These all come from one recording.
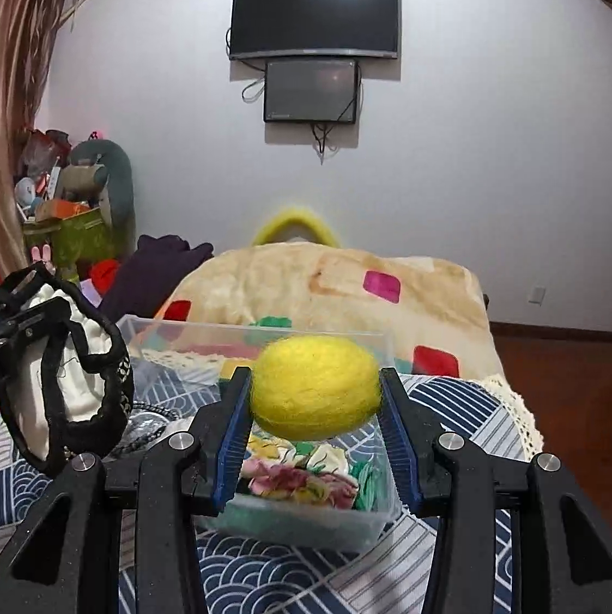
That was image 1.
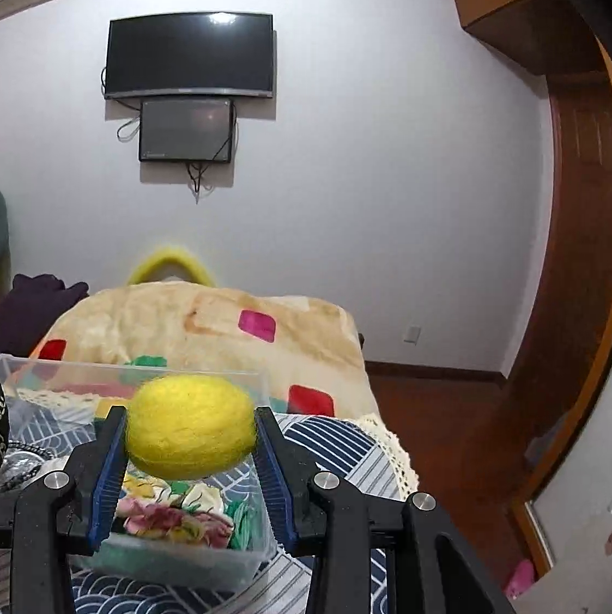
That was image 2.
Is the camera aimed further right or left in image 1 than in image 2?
Left.
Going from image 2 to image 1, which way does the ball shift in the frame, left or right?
Right.
